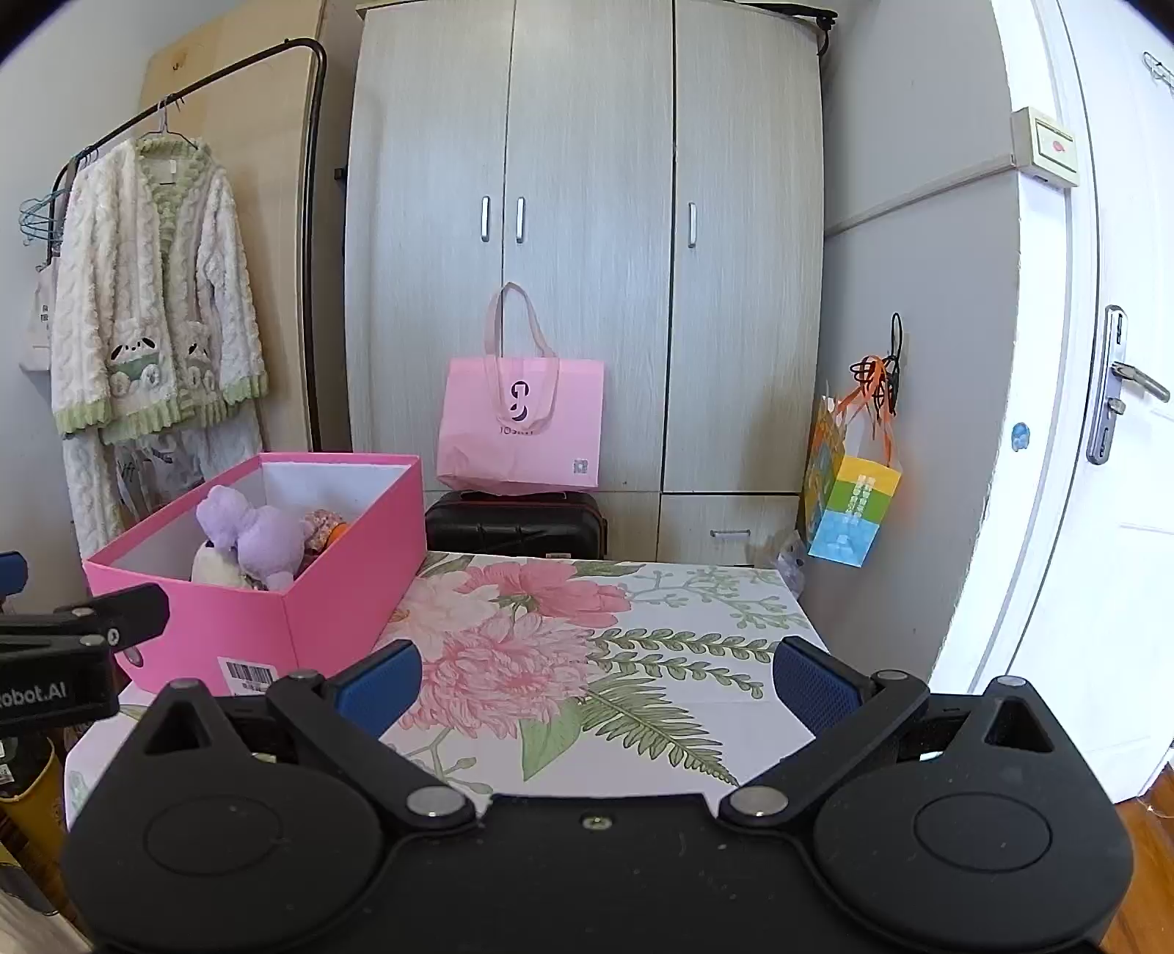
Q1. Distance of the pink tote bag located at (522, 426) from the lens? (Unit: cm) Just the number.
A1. 103.3

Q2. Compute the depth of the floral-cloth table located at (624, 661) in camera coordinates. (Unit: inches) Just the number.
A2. 16.4

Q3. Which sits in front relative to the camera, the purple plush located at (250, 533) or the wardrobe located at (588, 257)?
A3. purple plush

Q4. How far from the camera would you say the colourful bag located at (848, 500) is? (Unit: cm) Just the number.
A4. 80.5

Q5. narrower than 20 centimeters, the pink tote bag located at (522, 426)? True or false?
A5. false

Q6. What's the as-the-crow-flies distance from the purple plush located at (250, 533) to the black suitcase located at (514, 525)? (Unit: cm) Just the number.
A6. 64.3

